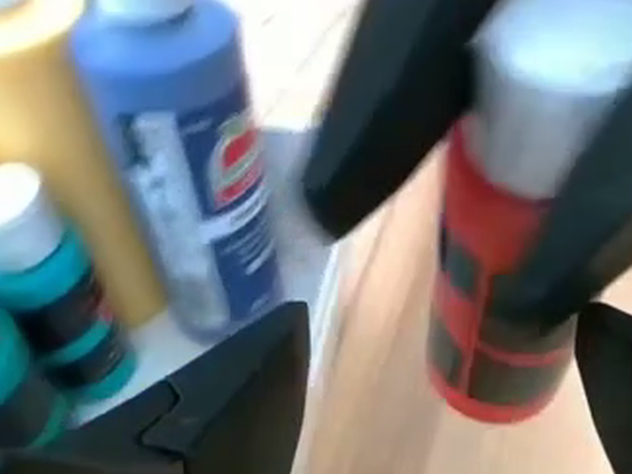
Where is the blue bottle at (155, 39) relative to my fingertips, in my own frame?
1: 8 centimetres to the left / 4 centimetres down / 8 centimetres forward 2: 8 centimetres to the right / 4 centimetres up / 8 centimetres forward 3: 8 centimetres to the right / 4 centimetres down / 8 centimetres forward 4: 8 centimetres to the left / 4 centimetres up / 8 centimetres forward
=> 4
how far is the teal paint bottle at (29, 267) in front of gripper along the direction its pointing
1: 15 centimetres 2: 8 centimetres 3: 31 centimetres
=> 2
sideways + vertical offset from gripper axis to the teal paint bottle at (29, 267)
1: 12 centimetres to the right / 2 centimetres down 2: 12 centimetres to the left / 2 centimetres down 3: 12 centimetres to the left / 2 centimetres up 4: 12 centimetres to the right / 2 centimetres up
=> 2
